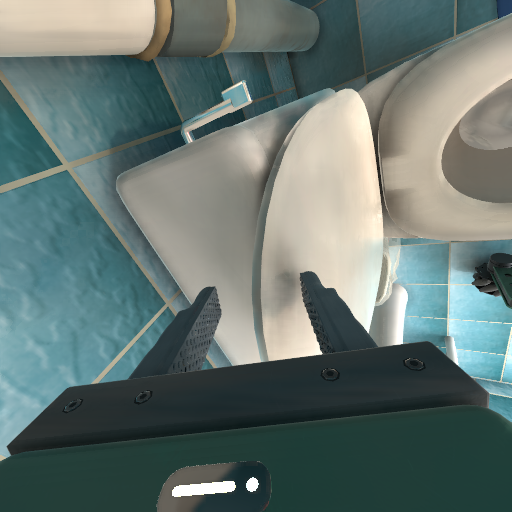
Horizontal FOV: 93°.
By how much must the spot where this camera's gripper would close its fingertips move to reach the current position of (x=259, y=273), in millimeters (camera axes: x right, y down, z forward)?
(0, -17, -23)

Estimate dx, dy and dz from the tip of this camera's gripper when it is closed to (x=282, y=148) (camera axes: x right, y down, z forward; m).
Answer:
(0.018, -0.115, 0.012)

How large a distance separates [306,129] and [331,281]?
0.490 ft

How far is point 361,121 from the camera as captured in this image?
0.372 metres

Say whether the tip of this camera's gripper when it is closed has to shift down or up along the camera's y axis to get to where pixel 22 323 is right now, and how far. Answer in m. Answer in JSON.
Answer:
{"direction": "down", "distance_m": 0.032}

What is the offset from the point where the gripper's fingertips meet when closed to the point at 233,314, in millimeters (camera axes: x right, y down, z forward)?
(-33, 49, 140)

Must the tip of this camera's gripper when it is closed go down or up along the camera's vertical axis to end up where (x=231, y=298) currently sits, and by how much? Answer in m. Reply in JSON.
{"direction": "down", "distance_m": 0.024}

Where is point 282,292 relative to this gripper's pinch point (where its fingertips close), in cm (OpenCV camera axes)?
(1.6, -0.2, -0.8)

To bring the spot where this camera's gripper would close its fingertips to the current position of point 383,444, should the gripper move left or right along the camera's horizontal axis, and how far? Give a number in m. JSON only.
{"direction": "right", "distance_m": 0.020}

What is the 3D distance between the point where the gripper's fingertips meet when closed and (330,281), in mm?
105

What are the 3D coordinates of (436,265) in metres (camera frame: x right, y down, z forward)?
(0.700, 0.037, 0.942)

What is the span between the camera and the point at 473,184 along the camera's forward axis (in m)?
0.521

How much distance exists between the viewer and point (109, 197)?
0.286 m

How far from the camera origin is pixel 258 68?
23.41 inches

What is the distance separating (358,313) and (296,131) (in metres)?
0.262

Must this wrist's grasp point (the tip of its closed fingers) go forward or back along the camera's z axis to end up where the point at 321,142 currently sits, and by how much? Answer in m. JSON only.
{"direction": "forward", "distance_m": 0.055}

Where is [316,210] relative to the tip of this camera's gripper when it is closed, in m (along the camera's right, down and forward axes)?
(0.054, -0.071, 0.044)

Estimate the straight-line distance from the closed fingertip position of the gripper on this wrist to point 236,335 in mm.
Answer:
196

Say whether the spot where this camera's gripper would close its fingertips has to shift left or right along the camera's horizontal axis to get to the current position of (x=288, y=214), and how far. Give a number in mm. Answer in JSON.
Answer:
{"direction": "right", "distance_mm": 22}

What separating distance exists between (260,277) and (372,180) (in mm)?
374
